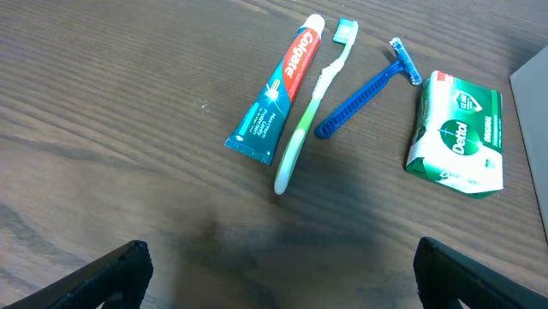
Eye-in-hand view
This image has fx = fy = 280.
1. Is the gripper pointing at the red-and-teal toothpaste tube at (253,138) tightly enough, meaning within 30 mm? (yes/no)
Yes.
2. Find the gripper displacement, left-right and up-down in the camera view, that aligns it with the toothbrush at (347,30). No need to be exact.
Right 66 mm and up 63 mm.
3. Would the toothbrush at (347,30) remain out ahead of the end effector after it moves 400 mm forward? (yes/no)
No.
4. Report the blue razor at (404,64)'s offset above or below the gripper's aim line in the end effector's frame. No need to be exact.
Up 37 mm.
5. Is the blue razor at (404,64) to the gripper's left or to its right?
Right.
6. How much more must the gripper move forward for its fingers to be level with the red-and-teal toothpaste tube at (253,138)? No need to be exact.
About 109 mm.
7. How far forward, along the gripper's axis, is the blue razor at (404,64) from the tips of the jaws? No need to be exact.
About 176 mm.
